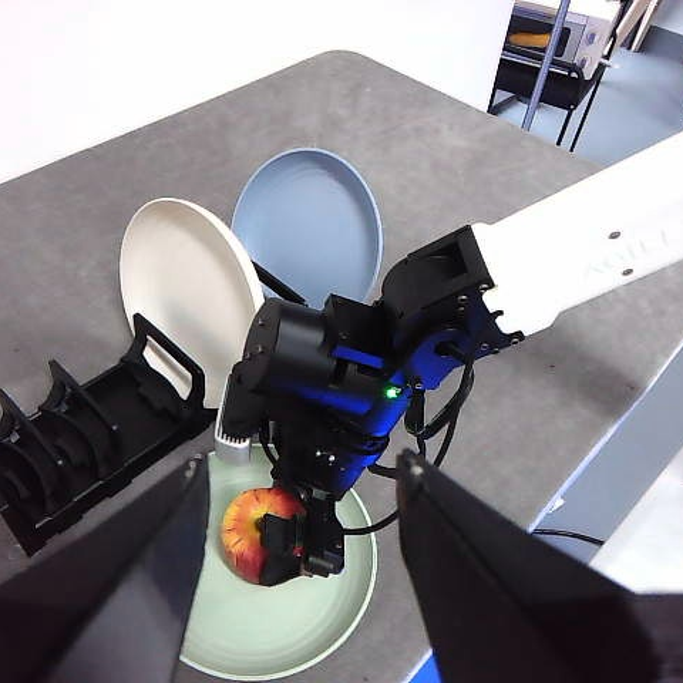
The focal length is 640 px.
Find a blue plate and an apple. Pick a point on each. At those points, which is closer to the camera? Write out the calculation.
Blue plate: at (308, 224), depth: about 68.9 cm
Apple: at (241, 534), depth: about 48.3 cm
Comparison: 48.3 < 68.9
Closer to the camera: apple
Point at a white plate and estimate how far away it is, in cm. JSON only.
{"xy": [251, 632], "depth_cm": 49.2}
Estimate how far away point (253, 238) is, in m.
0.715
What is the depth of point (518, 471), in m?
0.614
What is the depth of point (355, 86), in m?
1.091
